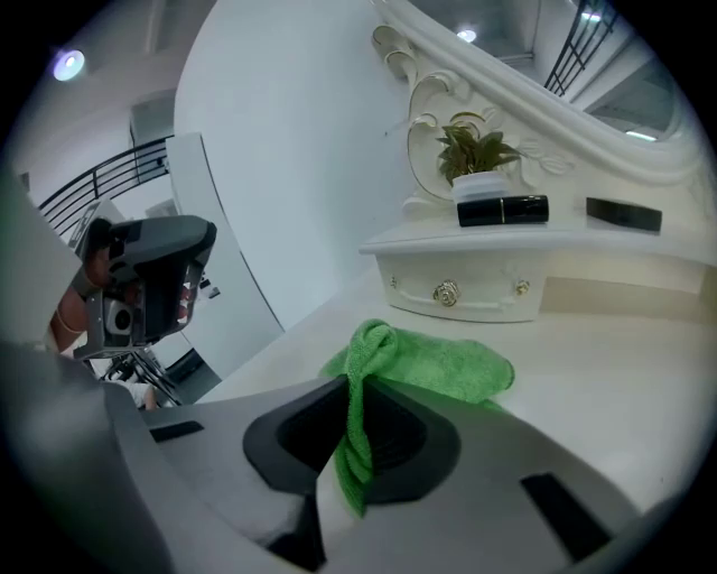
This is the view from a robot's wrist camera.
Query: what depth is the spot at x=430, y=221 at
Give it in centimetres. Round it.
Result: 20
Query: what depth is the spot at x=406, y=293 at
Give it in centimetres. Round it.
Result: 19
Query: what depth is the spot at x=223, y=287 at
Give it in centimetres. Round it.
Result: 92
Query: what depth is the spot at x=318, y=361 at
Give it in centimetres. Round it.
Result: 18
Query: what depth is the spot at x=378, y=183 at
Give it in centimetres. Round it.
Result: 29
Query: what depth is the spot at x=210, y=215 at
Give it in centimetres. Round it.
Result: 80
